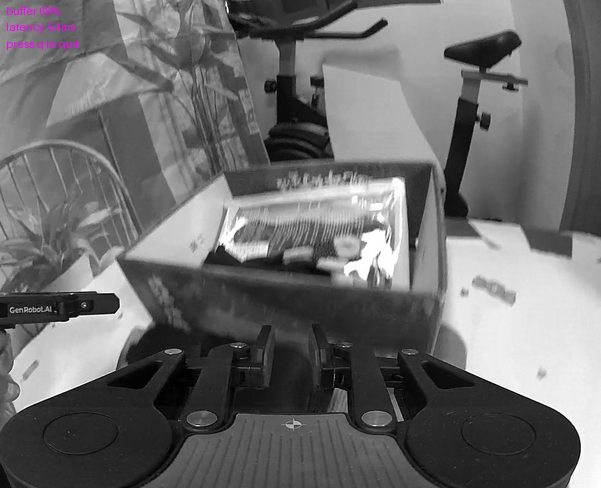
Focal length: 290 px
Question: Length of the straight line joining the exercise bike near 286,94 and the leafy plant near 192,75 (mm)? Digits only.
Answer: 361

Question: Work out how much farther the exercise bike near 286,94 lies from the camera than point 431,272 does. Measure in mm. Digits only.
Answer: 723

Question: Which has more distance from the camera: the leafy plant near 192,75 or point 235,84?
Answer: point 235,84

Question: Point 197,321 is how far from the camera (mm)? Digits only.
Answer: 271

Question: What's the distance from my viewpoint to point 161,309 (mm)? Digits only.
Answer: 291

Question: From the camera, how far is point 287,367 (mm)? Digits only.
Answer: 204

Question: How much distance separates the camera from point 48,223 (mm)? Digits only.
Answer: 404

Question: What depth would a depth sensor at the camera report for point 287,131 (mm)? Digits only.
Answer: 988

